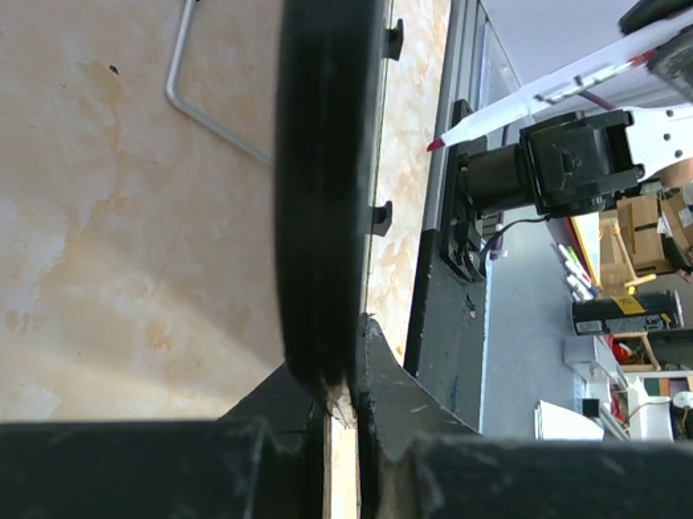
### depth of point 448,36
Estimated at 0.593 meters.

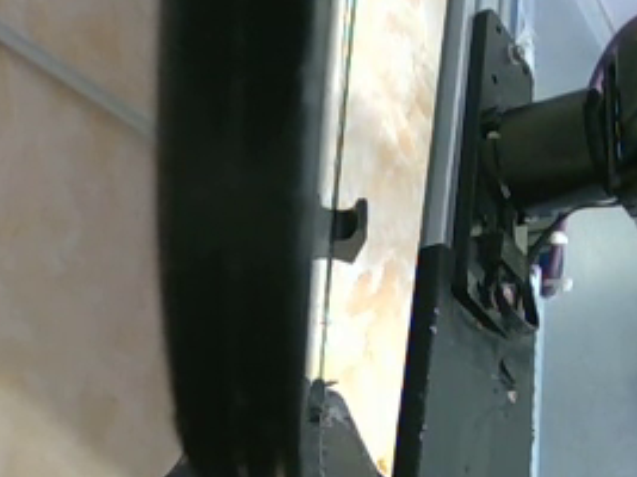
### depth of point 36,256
Estimated at 0.256 meters.

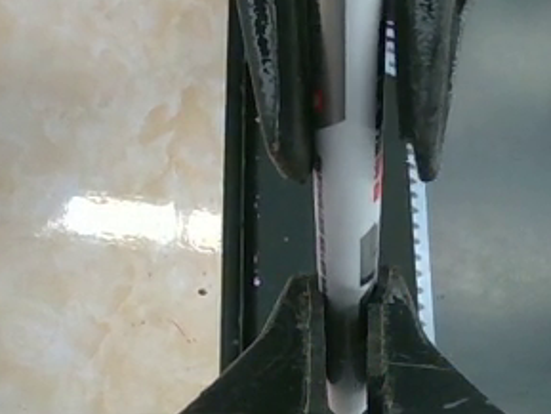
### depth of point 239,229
Estimated at 0.444 meters.

